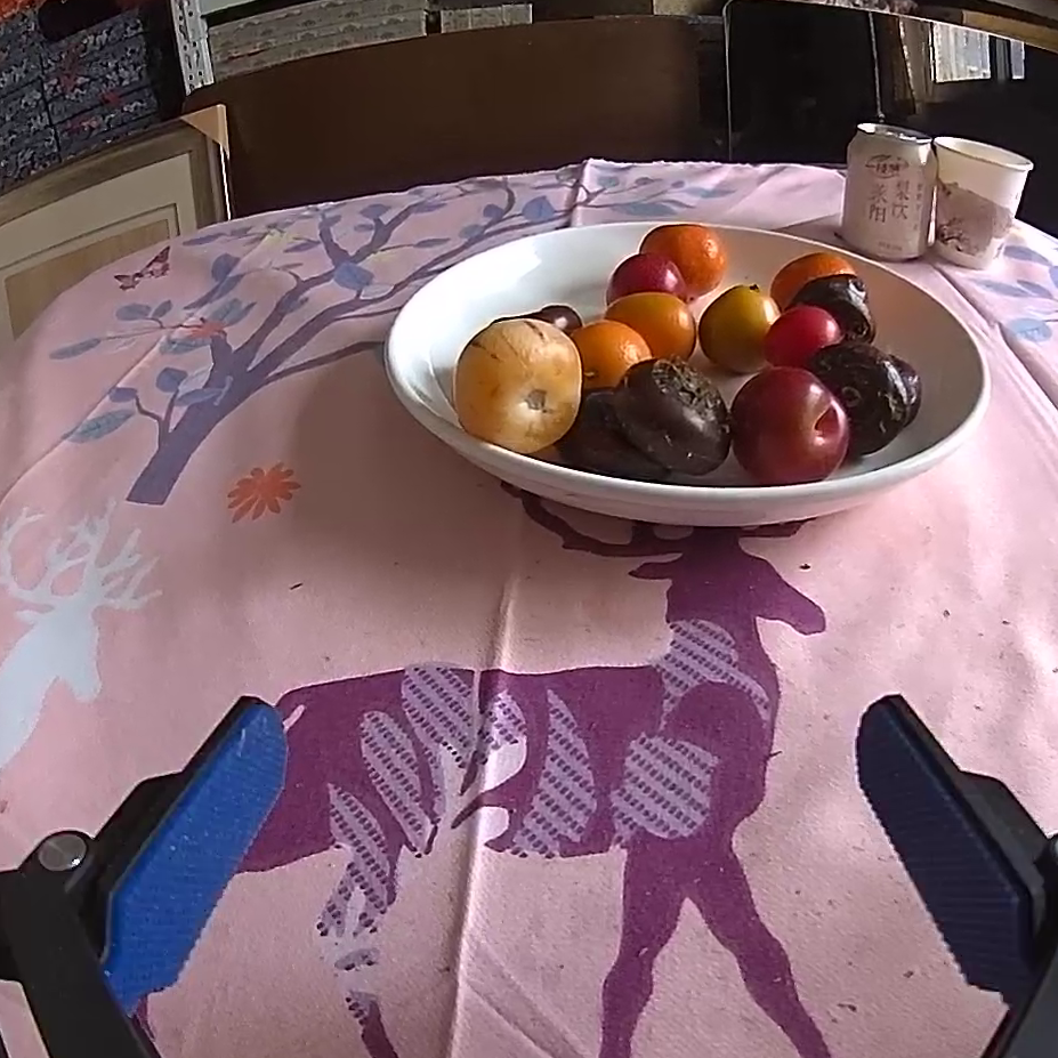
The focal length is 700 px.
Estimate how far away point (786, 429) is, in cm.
21.4
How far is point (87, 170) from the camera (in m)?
0.925
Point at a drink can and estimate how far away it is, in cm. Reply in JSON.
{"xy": [890, 191], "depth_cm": 40.0}
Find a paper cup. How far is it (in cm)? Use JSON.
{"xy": [979, 200], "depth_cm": 38.2}
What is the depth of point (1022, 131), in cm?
101.7
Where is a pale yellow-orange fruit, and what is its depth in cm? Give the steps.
Position in the image: (517, 385)
Opposite edges: (510, 451), (524, 317)
Span in pixels = sqrt((524 - 510)**2 + (451 - 317)**2) = 135 px
Actual span ~ 4.3 cm
Distance = focal length * actual span / span in pixels = 700 * 4.3 / 135 = 22.3 cm
